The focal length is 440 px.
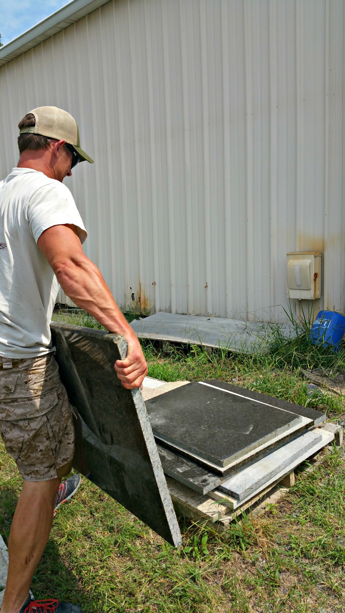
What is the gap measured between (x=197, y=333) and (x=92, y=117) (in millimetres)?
3998

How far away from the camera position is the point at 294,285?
15.1ft

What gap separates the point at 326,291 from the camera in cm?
453

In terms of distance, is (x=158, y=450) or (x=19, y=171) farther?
(x=158, y=450)

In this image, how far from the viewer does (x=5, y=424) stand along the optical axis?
1815mm

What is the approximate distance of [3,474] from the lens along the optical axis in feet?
9.83

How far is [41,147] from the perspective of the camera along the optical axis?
199cm

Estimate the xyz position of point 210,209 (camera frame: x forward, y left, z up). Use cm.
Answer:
(543, -47, 122)

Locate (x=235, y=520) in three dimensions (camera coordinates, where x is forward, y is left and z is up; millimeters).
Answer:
(2156, -313, -1062)

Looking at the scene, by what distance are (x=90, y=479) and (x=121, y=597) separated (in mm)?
521

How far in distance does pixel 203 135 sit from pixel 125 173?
1462mm

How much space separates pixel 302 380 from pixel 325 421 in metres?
0.76

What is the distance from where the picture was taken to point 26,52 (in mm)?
7430

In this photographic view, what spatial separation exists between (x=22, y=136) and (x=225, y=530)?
2.11 m

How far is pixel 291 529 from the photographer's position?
7.27ft

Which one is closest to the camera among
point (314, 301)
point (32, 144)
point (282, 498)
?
point (32, 144)

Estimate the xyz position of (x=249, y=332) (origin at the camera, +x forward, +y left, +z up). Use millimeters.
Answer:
(4672, -827, -279)

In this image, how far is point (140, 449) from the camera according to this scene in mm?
1601

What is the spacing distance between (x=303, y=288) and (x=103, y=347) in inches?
133

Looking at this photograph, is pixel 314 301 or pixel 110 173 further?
pixel 110 173

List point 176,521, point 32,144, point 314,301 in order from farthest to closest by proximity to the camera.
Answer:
point 314,301 → point 32,144 → point 176,521

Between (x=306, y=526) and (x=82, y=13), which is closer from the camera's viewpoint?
(x=306, y=526)

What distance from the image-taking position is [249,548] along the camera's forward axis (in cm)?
211
